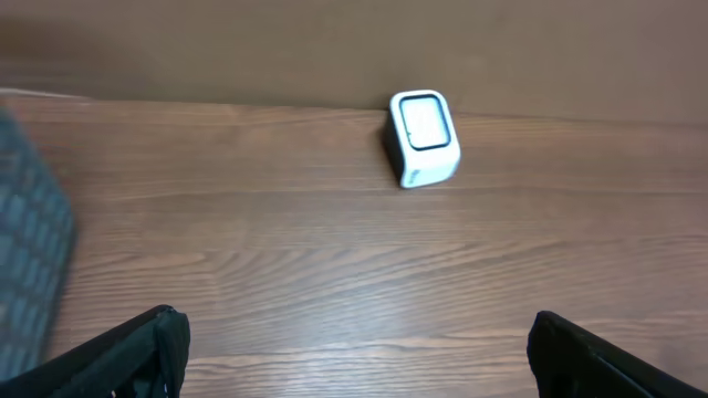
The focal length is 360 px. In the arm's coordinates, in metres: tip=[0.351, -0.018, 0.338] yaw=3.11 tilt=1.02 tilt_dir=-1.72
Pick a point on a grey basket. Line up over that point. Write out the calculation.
Grey basket: at (35, 211)
Going straight down, the gripper lands at: (291, 397)
Error right in the image ≈ -0.251 m
Error up in the image ≈ 0.139 m
Image right, in the arm's axes = (cos(yaw), sin(yaw)) = (cos(3.11), sin(3.11)) = (-1.000, 0.032)
Image up, in the arm's axes = (-sin(yaw), cos(yaw)) = (-0.032, -1.000)
Move = error right * image right + error up * image up = -0.251 * (-1.000, 0.032) + 0.139 * (-0.032, -1.000) = (0.247, -0.147) m
Target = tip + move = (0.351, -0.018) + (0.247, -0.147) = (0.598, -0.165) m
Length of the move = sqrt(0.247^2 + (-0.147)^2) = 0.287 m
Lined up to begin with (within 0.02 m)? 0.287 >= 0.02, so no
